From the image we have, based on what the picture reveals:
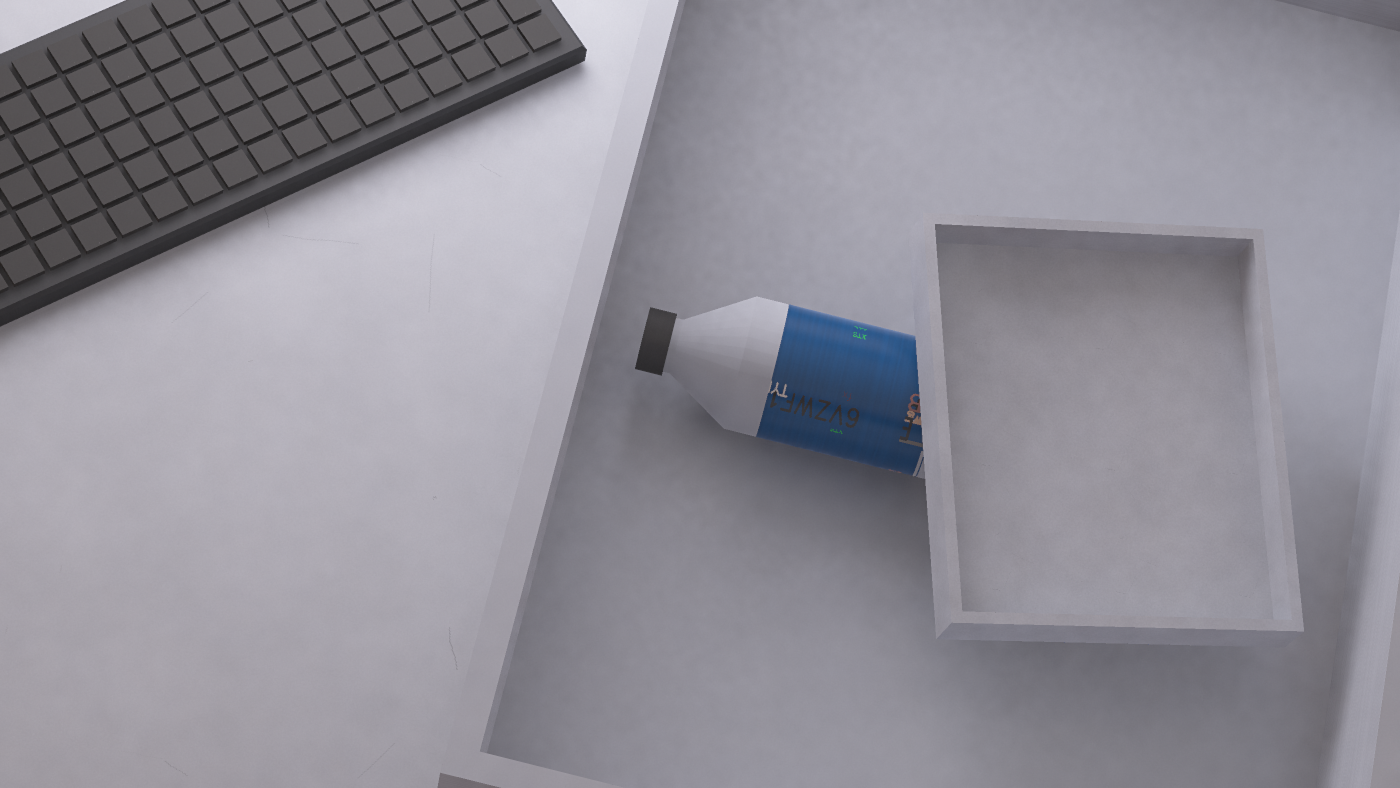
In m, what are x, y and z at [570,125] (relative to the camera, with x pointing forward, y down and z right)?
(1.987, -0.132, -0.064)

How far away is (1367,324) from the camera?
1985 mm

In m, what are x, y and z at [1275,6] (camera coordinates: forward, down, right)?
(2.074, -0.199, 0.296)

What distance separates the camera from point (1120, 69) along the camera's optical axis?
6.700ft

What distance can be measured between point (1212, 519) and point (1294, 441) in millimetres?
103

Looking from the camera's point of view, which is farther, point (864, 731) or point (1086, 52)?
point (1086, 52)

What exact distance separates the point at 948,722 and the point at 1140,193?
314 mm

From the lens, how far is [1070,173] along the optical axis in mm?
2007

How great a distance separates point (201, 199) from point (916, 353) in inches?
13.73

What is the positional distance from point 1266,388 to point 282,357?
46.1 centimetres

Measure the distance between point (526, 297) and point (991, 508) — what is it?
25.6cm

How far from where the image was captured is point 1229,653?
6.186ft

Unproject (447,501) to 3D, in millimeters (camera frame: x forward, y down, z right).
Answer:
(1876, 50, -117)

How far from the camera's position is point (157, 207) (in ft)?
6.279

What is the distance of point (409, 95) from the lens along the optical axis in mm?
1963

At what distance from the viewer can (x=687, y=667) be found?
184.6 cm

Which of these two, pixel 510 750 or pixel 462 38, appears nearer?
pixel 510 750

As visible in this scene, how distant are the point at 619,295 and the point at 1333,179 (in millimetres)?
372

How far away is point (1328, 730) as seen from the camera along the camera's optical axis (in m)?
1.860

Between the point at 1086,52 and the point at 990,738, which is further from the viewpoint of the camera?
the point at 1086,52

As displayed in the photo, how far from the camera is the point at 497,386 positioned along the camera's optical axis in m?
1.909
